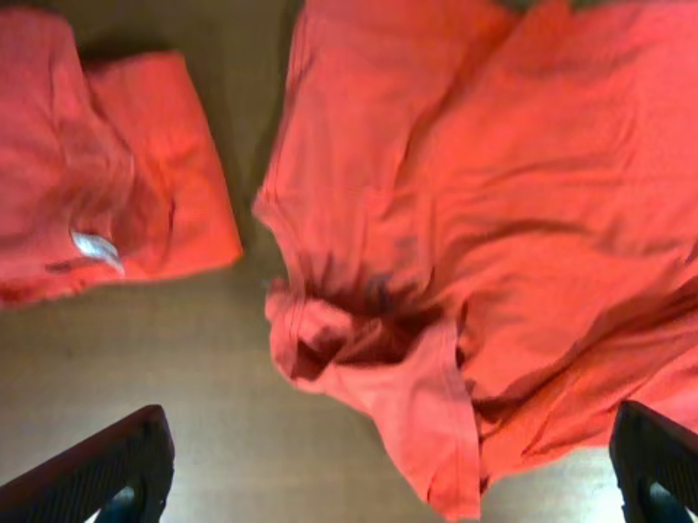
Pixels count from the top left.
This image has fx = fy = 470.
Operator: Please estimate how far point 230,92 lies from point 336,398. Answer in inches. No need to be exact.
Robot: approximately 11 in
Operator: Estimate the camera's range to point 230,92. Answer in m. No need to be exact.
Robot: approximately 0.42 m
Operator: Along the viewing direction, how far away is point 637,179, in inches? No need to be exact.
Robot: approximately 16 in
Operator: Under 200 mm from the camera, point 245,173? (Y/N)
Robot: N
